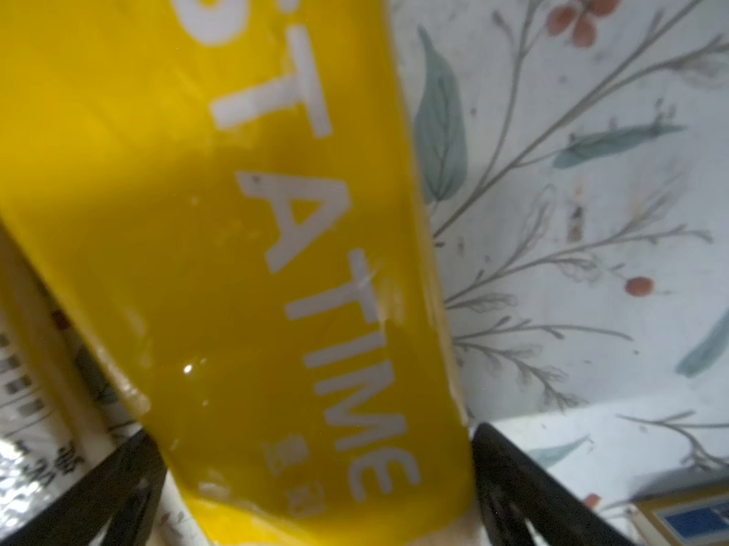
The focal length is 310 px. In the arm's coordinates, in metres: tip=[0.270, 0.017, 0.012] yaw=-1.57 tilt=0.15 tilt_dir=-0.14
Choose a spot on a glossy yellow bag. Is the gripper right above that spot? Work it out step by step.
Glossy yellow bag: at (112, 112)
Going straight down, the gripper lands at: (324, 442)
Error right in the picture: about -0.036 m
Error up in the picture: about 0.085 m
Picture right, in the arm's axes = (cos(yaw), sin(yaw)) = (cos(-1.57), sin(-1.57)) = (0.001, -1.000)
Picture up, in the arm's axes = (-sin(yaw), cos(yaw)) = (1.000, 0.001)
Move = error right * picture right + error up * picture up = -0.036 * (0.001, -1.000) + 0.085 * (1.000, 0.001) = (0.085, 0.036) m
Target = tip + move = (0.270, 0.017) + (0.085, 0.036) = (0.355, 0.053) m
Length of the move = sqrt(0.085^2 + 0.036^2) = 0.092 m
Lined up (within 0.02 m)? 0.092 >= 0.02, so no
